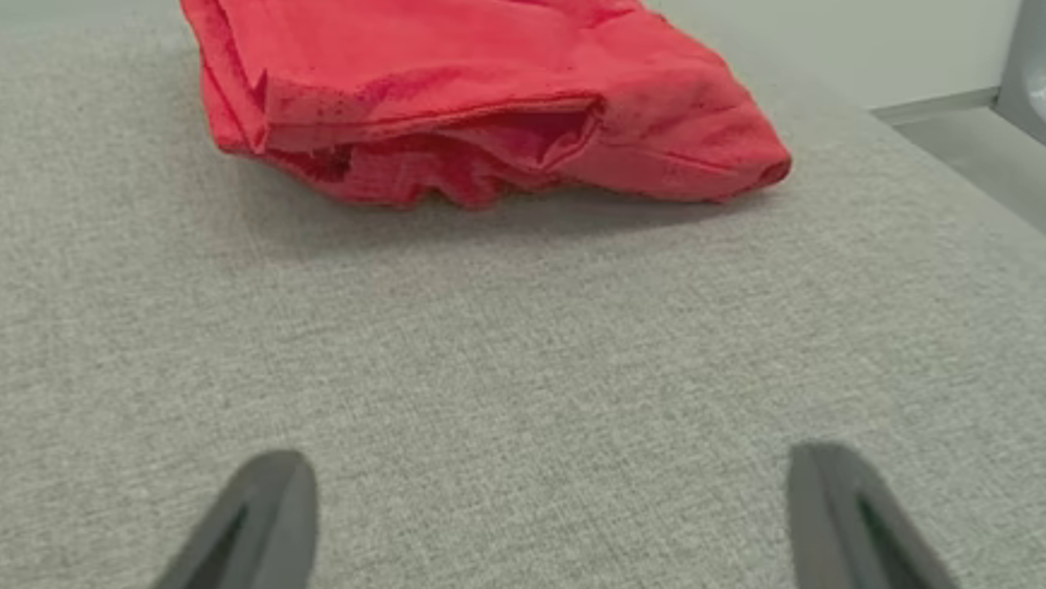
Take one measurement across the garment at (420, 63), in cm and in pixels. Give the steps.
Real size: about 15.3 cm
Edges: (196, 35), (757, 105)
Size in the image = sqrt((757 - 196)^2 + (105 - 35)^2) = 565 px
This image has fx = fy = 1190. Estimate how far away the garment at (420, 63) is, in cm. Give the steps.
Distance = focal length * real size / size in the image = 1190 * 15.3 / 565 = 32.2 cm
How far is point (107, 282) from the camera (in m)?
0.294
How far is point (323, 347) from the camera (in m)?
0.276
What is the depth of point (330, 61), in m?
0.297
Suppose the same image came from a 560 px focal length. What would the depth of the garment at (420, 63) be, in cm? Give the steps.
Distance = focal length * real size / size in the image = 560 * 15.3 / 565 = 15.2 cm
